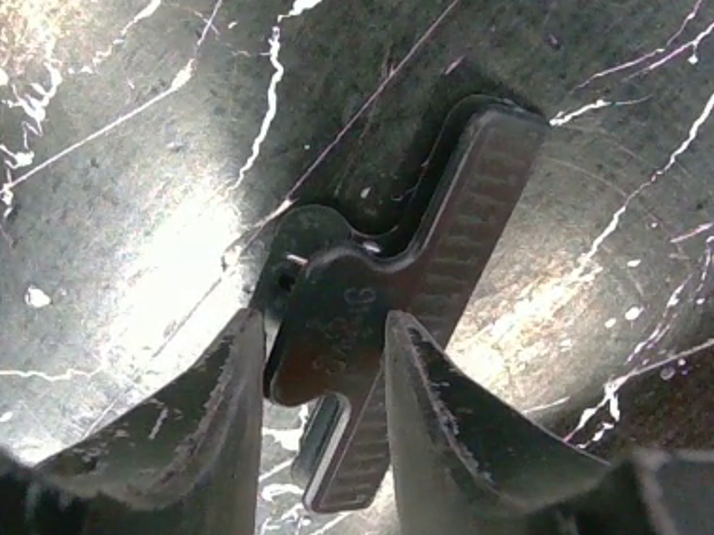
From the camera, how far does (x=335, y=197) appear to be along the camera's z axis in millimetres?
156

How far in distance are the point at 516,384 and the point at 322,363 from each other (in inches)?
1.89

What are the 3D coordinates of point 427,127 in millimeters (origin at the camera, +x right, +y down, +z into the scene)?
(14, -29, 151)

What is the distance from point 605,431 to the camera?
178mm

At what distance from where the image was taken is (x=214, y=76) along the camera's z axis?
147 mm

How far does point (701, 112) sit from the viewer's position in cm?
15.0

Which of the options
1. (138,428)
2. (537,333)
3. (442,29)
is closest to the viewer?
(138,428)

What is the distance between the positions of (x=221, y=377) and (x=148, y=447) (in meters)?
0.025

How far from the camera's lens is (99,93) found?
5.82 inches

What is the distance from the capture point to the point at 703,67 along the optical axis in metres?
0.146

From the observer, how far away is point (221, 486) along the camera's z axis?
81 mm

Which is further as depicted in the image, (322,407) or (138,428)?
(322,407)

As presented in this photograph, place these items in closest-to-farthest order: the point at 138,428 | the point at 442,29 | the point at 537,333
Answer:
the point at 138,428 → the point at 442,29 → the point at 537,333

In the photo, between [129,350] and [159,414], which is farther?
[129,350]

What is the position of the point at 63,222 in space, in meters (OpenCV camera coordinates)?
(-0.064, -0.010, 0.158)

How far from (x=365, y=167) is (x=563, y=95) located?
0.139ft

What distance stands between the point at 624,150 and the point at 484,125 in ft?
0.104

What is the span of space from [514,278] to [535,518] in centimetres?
12.2

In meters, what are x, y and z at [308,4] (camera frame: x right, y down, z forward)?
(-0.009, -0.051, 0.142)

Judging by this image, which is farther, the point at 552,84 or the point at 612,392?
the point at 612,392

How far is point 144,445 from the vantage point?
0.083 m

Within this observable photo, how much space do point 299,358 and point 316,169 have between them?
3.9 cm

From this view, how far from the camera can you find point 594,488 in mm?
41
